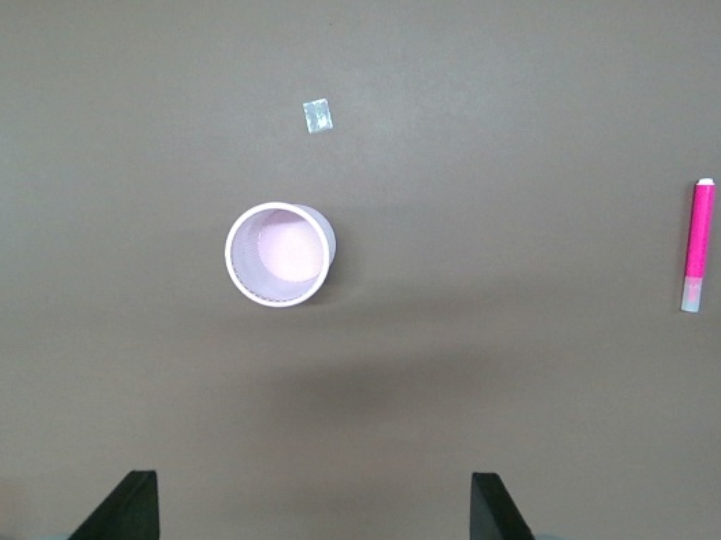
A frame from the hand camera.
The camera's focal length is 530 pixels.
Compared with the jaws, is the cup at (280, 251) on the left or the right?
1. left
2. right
1
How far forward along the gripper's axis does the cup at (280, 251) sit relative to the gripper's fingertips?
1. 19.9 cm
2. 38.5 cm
2
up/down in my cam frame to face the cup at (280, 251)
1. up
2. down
1
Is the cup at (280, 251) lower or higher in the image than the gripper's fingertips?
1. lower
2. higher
2
